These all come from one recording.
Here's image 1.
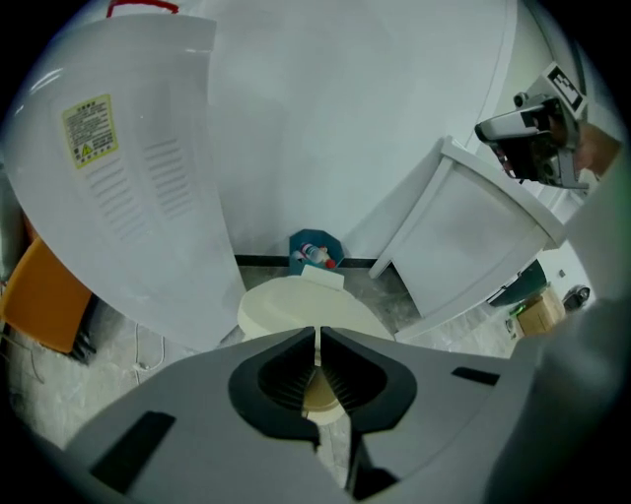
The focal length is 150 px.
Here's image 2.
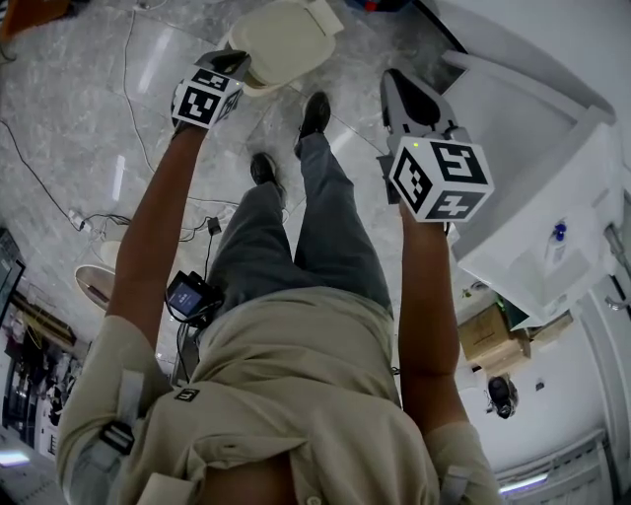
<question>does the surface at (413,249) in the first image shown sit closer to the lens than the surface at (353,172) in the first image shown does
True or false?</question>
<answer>False</answer>
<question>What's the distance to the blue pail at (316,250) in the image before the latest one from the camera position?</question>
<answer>Approx. 23.6 inches</answer>
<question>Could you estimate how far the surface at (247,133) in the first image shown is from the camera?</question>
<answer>Approx. 13.6 inches</answer>
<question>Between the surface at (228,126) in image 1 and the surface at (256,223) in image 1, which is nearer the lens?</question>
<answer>The surface at (228,126) in image 1</answer>
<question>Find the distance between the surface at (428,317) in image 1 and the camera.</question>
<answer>Approx. 20.0 inches</answer>
